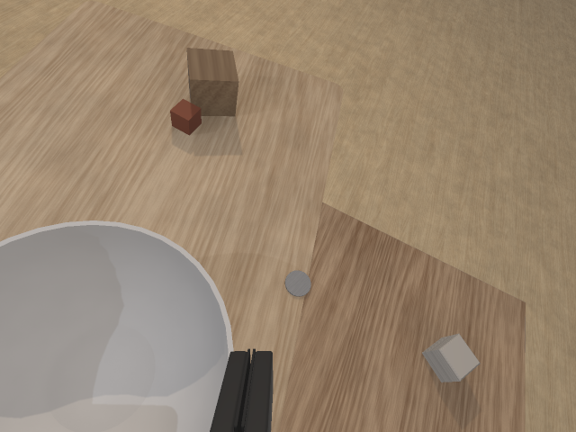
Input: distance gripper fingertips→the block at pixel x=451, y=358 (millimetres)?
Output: 226
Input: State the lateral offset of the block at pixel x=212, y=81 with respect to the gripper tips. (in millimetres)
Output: left by 62
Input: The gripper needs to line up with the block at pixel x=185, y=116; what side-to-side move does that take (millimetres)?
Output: left by 90
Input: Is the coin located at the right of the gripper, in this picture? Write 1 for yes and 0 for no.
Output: 1
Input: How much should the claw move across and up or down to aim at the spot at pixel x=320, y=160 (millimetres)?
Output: right by 49; up by 41
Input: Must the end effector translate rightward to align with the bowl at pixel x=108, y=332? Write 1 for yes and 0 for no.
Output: 0
